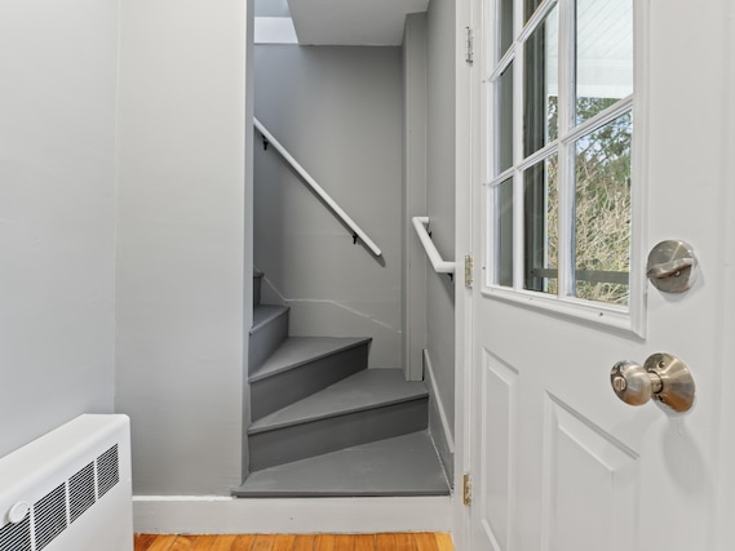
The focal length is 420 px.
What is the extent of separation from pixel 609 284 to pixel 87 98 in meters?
1.53

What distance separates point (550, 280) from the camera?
0.87 m

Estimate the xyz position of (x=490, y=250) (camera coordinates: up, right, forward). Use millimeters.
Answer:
(68, 343, 1189)

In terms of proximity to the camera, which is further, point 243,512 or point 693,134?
point 243,512

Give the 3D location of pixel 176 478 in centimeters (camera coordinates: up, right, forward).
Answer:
(-75, -70, 155)

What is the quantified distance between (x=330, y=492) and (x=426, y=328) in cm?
94

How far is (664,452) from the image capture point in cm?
49

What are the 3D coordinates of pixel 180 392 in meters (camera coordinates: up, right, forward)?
(-0.43, -0.69, 1.54)

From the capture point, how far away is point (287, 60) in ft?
8.32

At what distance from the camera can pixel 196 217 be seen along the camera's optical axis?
5.05ft

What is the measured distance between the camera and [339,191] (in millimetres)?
2557

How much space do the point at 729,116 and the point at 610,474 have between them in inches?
18.9

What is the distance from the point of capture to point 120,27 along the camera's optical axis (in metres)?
1.50

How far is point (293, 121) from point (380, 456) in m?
1.93

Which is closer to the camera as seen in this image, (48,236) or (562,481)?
(562,481)

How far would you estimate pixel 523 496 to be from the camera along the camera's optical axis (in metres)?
0.90

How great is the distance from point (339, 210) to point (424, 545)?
1685 mm

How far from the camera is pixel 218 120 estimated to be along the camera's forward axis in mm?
1534

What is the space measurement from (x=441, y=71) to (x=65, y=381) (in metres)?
1.78

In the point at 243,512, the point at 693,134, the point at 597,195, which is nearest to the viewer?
the point at 693,134

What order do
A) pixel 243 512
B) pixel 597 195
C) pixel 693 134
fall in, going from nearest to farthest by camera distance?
pixel 693 134 → pixel 597 195 → pixel 243 512

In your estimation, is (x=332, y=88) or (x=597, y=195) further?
(x=332, y=88)

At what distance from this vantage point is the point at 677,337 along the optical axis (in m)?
0.48
